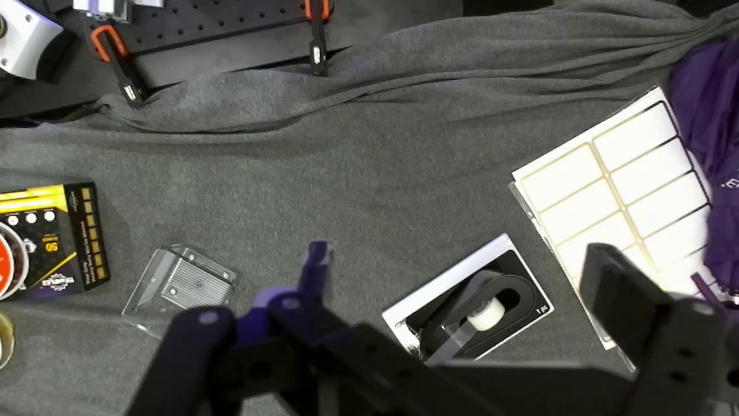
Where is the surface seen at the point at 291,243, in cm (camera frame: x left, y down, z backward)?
(10.3, 4.7, -61.7)

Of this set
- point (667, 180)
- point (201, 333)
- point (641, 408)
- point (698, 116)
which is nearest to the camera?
point (641, 408)

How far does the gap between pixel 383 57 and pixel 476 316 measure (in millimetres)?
335

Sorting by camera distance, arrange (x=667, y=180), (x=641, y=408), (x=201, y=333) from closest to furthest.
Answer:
(x=641, y=408) → (x=201, y=333) → (x=667, y=180)

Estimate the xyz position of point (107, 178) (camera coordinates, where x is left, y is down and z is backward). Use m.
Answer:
(0.335, -0.037, -0.599)

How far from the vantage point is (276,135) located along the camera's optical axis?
1.905 ft

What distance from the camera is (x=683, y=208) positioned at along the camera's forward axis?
61.1cm

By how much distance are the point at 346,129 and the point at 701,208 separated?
18.87 inches

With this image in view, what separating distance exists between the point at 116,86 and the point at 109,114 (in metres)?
0.036

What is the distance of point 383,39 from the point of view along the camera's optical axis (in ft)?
1.882

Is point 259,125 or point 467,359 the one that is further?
point 467,359

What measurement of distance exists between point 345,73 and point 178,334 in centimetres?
51.2

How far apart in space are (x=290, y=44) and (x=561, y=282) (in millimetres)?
476

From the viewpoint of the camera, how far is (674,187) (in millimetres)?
607

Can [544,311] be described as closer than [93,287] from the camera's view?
No

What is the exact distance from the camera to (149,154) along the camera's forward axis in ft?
1.954

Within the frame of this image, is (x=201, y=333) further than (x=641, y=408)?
Yes

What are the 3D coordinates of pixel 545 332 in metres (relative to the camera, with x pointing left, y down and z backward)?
(-0.242, 0.172, -0.637)

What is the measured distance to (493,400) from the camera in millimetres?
82

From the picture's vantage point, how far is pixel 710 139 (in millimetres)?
527

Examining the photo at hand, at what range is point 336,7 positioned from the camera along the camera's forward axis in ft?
1.917

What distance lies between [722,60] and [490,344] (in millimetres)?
435

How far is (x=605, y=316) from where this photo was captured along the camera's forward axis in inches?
5.65
